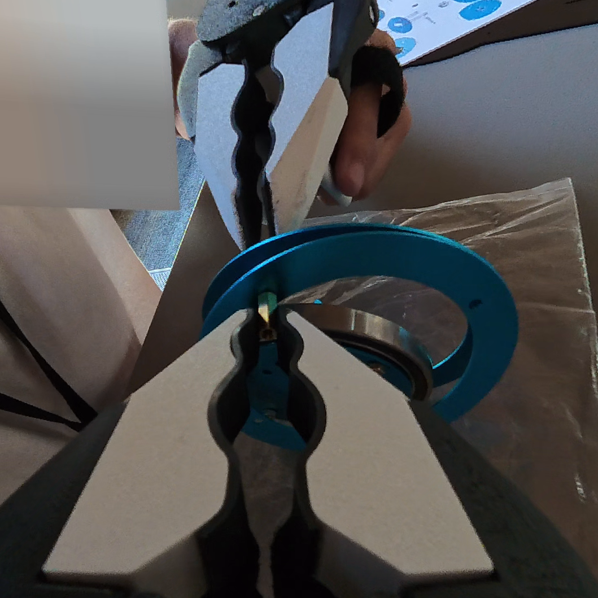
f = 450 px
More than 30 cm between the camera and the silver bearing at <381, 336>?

No.

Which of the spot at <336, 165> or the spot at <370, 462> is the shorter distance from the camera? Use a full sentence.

The nearer to the camera, of the spot at <336, 165> and the spot at <370, 462>, is the spot at <370, 462>.

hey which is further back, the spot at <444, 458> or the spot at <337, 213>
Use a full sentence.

Ranking the spot at <444, 458> and the spot at <337, 213> by depth, the farther comes out as the spot at <337, 213>.

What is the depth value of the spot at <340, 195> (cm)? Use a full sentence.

The distance between the lens and the spot at <340, 195> is 20.9 cm.

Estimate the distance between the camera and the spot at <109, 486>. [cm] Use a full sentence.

The camera is separated from the spot at <109, 486> by 7.1 cm.

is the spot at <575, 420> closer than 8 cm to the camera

No.

